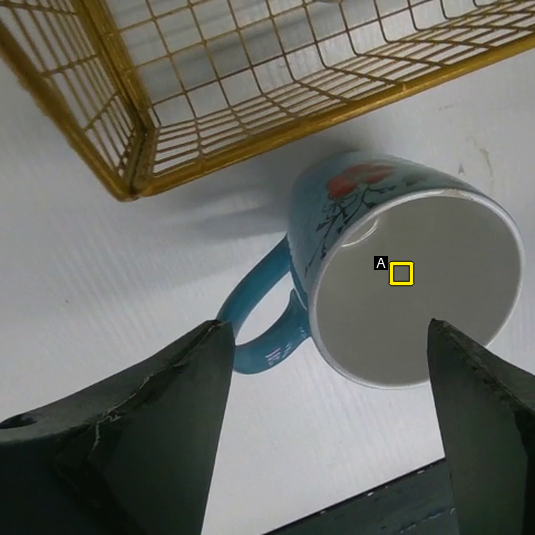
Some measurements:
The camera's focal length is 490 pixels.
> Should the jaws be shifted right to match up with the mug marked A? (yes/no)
Yes.
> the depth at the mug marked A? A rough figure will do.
20 centimeters.
